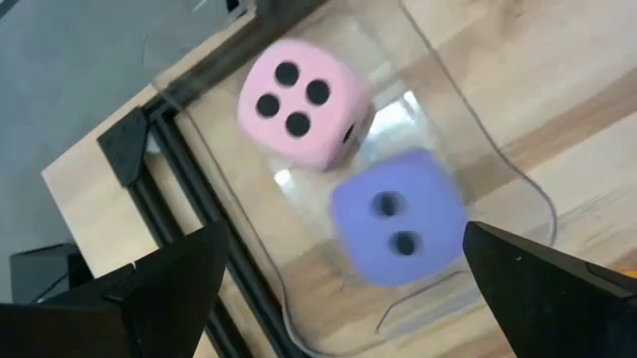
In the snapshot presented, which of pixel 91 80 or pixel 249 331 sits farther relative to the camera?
pixel 91 80

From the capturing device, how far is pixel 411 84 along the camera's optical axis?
28.4 centimetres

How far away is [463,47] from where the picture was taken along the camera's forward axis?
0.898ft

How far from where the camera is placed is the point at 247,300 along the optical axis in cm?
30.1

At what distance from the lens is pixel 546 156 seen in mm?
262

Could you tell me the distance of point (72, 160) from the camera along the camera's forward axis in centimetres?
35.6

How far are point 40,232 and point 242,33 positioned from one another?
167.7cm

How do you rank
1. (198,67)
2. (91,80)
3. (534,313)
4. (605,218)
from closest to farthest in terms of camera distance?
1. (534,313)
2. (605,218)
3. (198,67)
4. (91,80)

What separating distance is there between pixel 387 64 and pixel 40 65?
179.2 centimetres

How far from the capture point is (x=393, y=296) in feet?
0.960

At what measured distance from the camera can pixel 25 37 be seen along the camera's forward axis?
144.2cm

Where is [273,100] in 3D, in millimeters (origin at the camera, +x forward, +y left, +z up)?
(220, 32, 56)

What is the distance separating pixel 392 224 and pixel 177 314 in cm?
15.4

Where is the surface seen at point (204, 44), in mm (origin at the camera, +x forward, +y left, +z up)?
(304, 110, 131)

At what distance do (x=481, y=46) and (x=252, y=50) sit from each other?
20.3 centimetres

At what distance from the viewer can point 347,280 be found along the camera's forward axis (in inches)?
11.86

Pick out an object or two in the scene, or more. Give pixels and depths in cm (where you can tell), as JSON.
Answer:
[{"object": "pink die", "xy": [304, 90], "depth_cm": 21.5}, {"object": "small clear bin", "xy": [478, 130]}, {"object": "purple die", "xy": [398, 219], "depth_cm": 20.6}]

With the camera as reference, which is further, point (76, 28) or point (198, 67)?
point (76, 28)
